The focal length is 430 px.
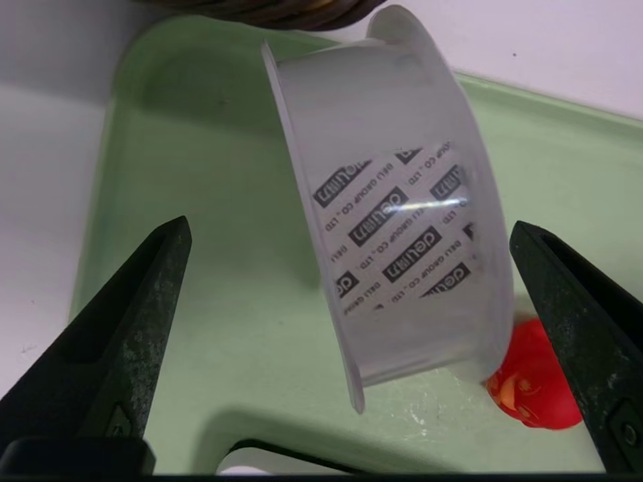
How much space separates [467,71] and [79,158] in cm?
16.7

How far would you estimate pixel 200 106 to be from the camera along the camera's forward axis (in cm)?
17.5

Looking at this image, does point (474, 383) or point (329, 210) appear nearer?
point (329, 210)

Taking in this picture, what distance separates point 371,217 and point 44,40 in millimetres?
166

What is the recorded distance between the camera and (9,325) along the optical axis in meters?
0.178

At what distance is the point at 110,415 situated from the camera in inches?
2.81

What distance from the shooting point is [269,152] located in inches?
7.06

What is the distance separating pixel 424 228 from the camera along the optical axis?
89 mm

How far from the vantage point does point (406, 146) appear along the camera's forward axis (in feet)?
0.293

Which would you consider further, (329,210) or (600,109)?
(600,109)

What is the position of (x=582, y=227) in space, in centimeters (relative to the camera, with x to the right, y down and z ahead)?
(11.7, -0.6, 19.4)

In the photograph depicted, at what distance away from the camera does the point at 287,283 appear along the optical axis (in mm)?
185

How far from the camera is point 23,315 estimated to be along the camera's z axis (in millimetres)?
179

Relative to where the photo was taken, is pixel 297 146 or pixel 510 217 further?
pixel 510 217

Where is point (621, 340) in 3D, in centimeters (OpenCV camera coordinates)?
(5.5, 1.8, 7.9)

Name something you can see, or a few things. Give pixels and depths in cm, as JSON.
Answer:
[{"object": "duck", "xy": [531, 398], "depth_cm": 15.7}, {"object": "roll", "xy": [397, 221], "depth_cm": 8.9}]

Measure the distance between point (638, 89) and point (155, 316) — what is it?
0.725ft

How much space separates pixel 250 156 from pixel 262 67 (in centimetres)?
3.7
